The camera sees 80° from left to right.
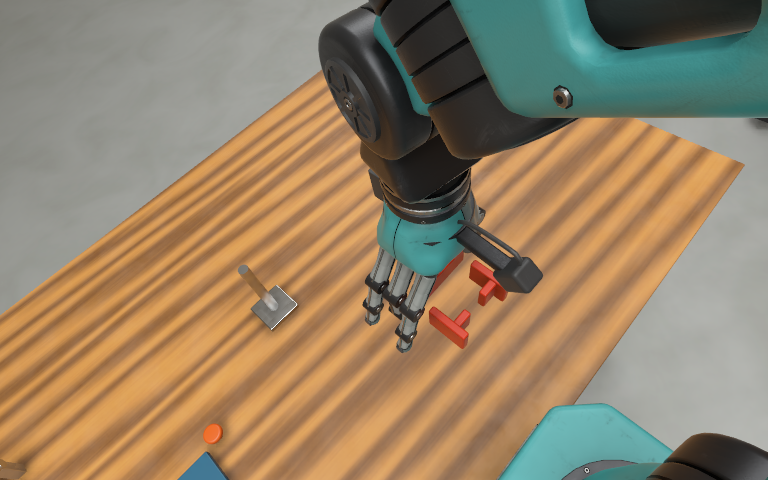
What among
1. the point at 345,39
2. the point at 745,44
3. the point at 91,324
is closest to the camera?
the point at 745,44

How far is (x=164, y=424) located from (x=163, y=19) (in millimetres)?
2818

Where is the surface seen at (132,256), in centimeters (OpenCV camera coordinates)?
(-48.4, 3.2, 88.7)

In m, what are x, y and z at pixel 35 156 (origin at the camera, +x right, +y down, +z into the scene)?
(-1.712, -0.410, 2.262)

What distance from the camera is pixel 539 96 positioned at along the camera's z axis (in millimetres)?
117

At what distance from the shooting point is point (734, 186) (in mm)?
1620

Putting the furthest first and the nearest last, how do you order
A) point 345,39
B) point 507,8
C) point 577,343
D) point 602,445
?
point 577,343 → point 602,445 → point 345,39 → point 507,8

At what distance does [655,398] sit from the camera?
1296 mm

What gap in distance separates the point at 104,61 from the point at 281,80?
45.36 inches

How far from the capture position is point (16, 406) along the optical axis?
2.472 feet

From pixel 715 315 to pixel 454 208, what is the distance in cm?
148.1

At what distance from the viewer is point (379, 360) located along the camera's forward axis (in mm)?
708

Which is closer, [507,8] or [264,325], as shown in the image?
[507,8]

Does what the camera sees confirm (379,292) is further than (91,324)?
No

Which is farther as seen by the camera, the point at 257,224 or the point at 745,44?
the point at 257,224

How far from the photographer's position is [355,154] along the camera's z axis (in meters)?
0.946

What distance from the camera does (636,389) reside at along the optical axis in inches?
51.81

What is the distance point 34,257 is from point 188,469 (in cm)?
174.0

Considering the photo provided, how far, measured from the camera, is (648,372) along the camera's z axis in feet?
4.381

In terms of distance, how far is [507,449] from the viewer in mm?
618

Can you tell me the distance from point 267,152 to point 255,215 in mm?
165

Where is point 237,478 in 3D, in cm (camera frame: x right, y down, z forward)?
(-20.6, 33.5, 64.7)

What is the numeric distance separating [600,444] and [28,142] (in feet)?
9.304
